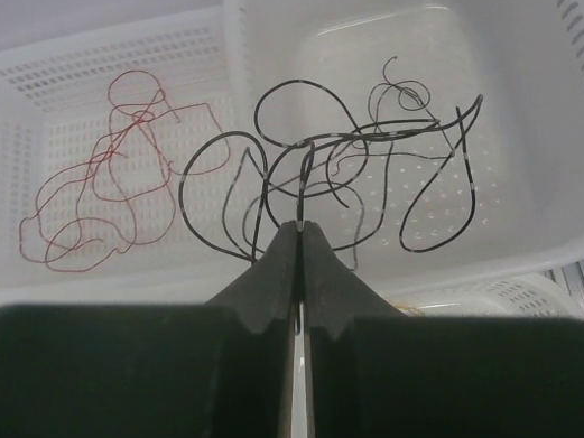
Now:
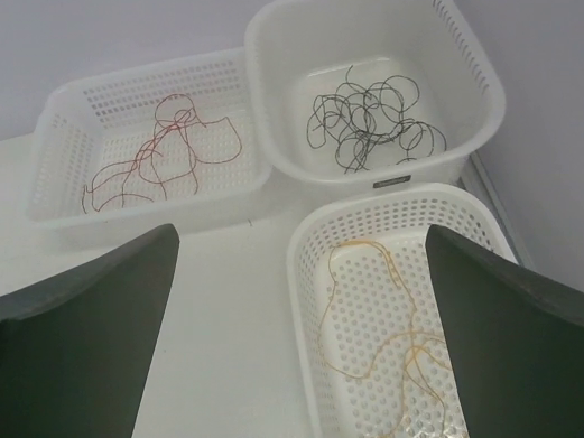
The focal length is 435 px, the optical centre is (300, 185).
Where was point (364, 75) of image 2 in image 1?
[405, 35]
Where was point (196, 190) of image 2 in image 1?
[174, 212]
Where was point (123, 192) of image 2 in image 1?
[80, 213]
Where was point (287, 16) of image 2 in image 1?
out of view
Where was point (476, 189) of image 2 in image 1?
hidden
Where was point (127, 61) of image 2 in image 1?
[54, 23]
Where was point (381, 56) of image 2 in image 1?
[430, 2]
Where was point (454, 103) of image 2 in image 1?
[542, 114]
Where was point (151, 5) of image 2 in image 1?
out of view
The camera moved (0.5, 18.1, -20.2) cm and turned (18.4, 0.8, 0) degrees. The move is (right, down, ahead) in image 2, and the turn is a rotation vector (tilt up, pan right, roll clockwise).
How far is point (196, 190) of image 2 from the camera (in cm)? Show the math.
Same point in image 1: (174, 212)
Lens distortion: small
With the camera's turn undone = (174, 212) rotated by (-18.4, -0.8, 0) degrees = (157, 361)
Disparity in y = 361 - 190 = 171 px
Pixels from centre = 361 - 185 = 176 px
Depth = (focal length * move down - pixels from centre * move ahead) / disparity = (435 * 18.1 - 176 * (-20.2)) / 171 = (7873.5 - (-3555.2)) / 171 = 11428.7 / 171 = 66.8 cm
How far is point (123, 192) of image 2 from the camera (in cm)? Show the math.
Same point in image 1: (80, 213)
Lens distortion: small
With the camera's turn undone = (80, 213) rotated by (-18.4, -0.8, 0) degrees = (55, 362)
Disparity in y = 362 - 192 = 170 px
Pixels from centre = 362 - 185 = 177 px
Depth = (focal length * move down - pixels from centre * move ahead) / disparity = (435 * 18.1 - 177 * (-20.2)) / 170 = (7873.5 - (-3575.4)) / 170 = 11448.9 / 170 = 67.3 cm
